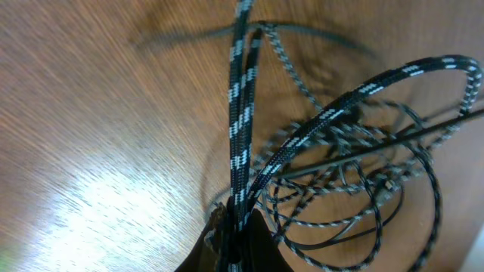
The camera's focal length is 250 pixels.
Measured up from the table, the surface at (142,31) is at 0.0 cm.
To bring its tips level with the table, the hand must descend 10.1 cm.
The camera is 15.9 cm above the table.
